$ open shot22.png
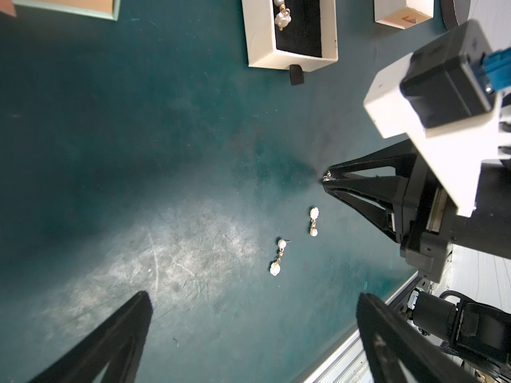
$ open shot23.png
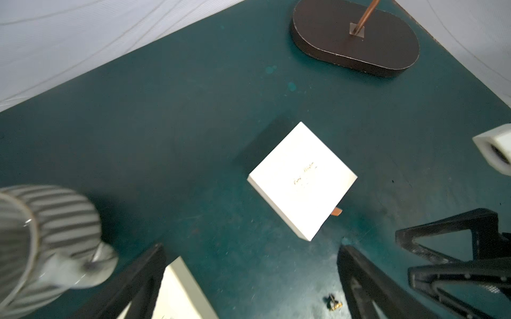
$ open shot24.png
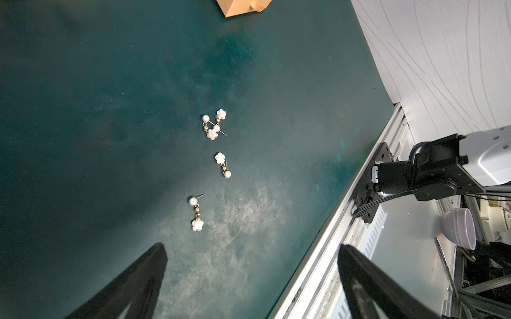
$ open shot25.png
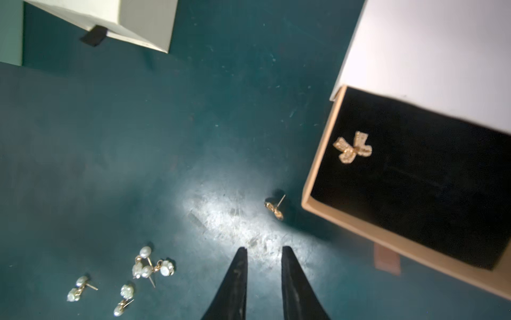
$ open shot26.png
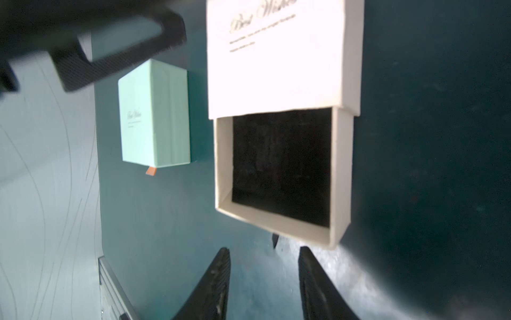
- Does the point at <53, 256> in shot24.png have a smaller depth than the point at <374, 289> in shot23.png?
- No
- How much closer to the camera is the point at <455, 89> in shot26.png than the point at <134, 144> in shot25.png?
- 0.079 m
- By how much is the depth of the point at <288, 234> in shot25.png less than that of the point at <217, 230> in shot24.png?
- 0.071 m
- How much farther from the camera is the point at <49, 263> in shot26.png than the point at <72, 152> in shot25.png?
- 0.275 m
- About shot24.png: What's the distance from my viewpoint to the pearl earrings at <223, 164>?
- 0.209 m
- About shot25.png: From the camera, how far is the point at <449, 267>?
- 0.074 m
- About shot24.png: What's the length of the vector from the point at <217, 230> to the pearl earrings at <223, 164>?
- 0.069 m
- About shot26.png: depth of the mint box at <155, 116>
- 0.168 m
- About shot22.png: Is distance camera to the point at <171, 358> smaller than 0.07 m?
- No
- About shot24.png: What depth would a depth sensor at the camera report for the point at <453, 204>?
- 0.731 m
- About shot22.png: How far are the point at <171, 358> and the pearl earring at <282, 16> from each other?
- 0.245 m
